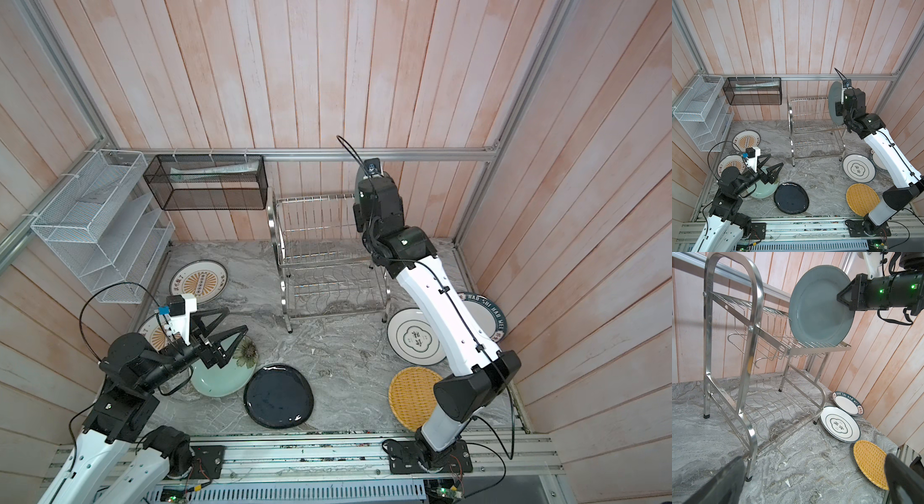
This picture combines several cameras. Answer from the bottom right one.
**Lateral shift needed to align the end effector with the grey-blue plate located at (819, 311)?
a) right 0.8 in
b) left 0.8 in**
a)

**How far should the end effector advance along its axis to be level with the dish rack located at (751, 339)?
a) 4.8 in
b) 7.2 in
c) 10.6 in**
b)

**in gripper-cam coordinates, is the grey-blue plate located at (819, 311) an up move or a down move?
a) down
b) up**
b)

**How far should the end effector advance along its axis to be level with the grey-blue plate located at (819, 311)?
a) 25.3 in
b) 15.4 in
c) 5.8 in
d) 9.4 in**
b)

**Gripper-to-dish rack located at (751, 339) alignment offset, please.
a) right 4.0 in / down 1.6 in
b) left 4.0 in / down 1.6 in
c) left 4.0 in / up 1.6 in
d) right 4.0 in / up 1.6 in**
c)

